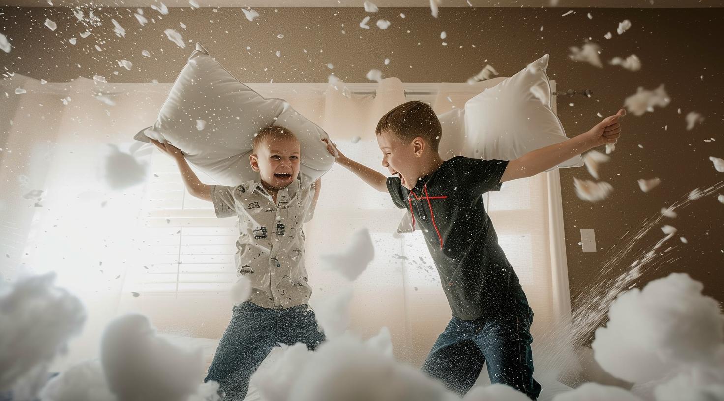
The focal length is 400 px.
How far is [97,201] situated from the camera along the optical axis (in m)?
1.37

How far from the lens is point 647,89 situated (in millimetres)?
1724

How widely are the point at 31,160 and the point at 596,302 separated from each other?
7.73 ft

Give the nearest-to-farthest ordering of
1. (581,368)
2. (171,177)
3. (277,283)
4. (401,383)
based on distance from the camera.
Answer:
(401,383)
(277,283)
(581,368)
(171,177)

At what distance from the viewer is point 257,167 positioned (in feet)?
3.33

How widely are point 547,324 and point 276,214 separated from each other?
46.2 inches

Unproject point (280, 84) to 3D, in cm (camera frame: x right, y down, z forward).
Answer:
(-34, -48, 168)

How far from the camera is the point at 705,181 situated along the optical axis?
1648mm

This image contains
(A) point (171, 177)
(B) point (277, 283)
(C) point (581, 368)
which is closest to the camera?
(B) point (277, 283)

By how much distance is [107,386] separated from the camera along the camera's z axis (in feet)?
1.83

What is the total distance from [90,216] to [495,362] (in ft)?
4.27

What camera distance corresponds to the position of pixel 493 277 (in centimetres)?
82

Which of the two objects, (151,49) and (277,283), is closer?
(277,283)

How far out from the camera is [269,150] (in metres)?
0.98

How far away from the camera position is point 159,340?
63 cm

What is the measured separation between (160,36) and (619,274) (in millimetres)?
2147

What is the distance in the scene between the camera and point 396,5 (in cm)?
168

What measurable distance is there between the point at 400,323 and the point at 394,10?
1273 millimetres

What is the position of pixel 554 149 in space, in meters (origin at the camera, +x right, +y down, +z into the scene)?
(0.38, -0.10, 0.79)

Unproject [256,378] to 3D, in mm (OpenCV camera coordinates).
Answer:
(-209, 353, 799)

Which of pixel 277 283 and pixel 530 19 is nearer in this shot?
pixel 277 283

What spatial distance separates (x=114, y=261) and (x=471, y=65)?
5.21 feet
